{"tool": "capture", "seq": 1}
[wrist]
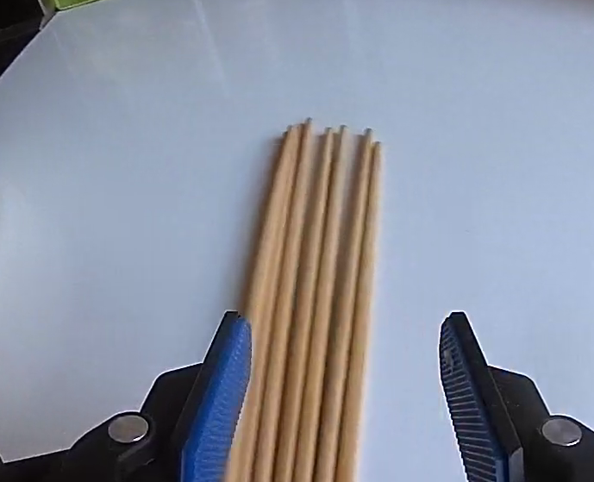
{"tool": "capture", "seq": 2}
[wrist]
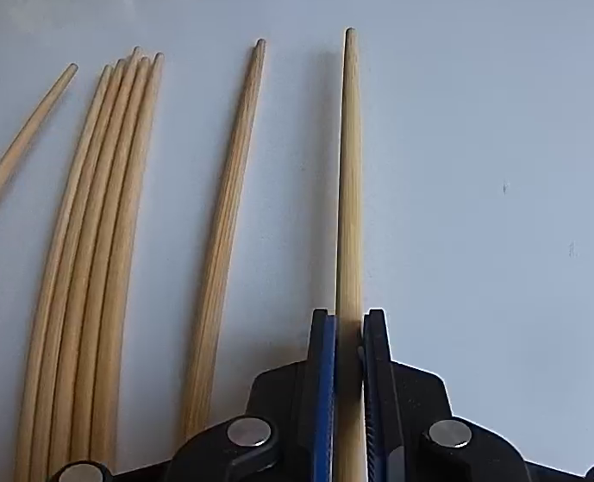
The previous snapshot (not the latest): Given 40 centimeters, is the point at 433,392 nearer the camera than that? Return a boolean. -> true
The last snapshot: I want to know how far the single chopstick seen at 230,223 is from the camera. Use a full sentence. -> The distance between the lens and the single chopstick seen at 230,223 is 17.0 centimeters.
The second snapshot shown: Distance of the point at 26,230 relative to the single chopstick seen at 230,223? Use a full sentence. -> distance from the single chopstick seen at 230,223 to the point at 26,230 is roughly 9.2 centimeters
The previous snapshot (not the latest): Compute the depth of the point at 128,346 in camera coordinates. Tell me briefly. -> The point at 128,346 is at a depth of 23.4 centimeters.
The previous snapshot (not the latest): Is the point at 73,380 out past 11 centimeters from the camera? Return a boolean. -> true
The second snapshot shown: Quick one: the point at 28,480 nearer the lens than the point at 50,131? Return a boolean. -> true
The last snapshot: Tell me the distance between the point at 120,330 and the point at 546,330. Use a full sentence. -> Taking depth into account, the point at 120,330 and the point at 546,330 are 12.4 centimeters apart.
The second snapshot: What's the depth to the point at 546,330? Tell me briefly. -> The scene depth at the point at 546,330 is 12.9 centimeters.
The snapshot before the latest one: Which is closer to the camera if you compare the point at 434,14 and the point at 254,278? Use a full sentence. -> Between the point at 434,14 and the point at 254,278, the lens is nearest to the point at 254,278.
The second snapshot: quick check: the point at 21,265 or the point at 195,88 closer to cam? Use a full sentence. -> Between the point at 21,265 and the point at 195,88, the one that comes first in depth is the point at 21,265.
